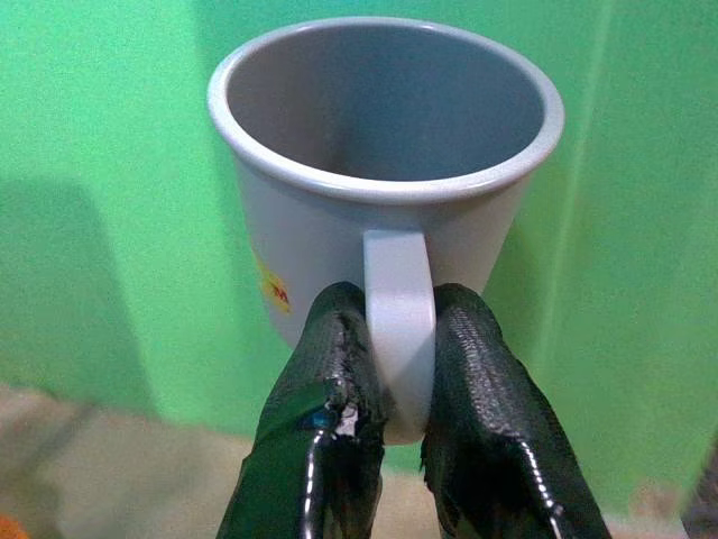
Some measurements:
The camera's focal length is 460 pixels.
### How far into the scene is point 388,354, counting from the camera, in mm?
74 mm.

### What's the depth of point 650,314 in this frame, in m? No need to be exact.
0.20 m.

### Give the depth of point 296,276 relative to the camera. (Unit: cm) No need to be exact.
11 cm.

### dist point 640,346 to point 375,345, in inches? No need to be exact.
7 in.

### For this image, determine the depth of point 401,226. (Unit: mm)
86 mm.

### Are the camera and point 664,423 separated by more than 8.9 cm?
Yes.

